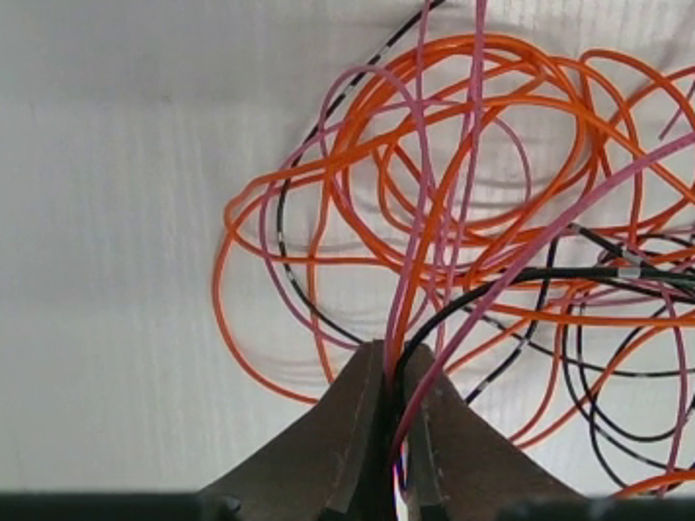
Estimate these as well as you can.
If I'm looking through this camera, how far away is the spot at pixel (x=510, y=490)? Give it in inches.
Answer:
3.0 in
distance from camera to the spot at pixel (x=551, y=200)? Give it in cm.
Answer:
21.1 cm
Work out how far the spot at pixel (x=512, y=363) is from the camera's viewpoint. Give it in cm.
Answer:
23.7 cm
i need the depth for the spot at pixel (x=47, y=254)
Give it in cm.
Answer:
21.7 cm
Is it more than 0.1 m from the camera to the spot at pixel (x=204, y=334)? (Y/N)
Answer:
Y
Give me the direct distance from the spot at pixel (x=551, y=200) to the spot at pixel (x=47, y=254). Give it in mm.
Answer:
141 mm
